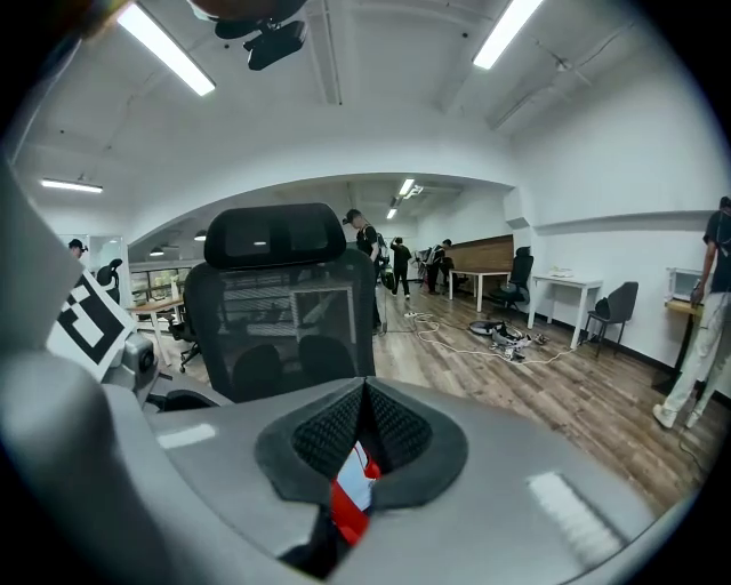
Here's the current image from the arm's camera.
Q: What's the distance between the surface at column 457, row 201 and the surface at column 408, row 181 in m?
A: About 1.61 meters apart.
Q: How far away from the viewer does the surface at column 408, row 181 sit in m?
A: Its depth is about 3.52 meters.
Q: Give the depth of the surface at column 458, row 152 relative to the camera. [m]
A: It's 1.89 meters away.
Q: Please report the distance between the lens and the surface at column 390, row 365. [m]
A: The depth is 1.64 meters.
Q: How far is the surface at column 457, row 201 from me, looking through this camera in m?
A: 4.05 meters, roughly.
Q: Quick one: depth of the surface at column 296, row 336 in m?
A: 0.43 meters or so.
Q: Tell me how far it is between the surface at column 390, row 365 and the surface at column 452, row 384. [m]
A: That's roughly 0.63 meters.
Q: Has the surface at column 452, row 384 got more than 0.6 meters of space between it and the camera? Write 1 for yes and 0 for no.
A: 1
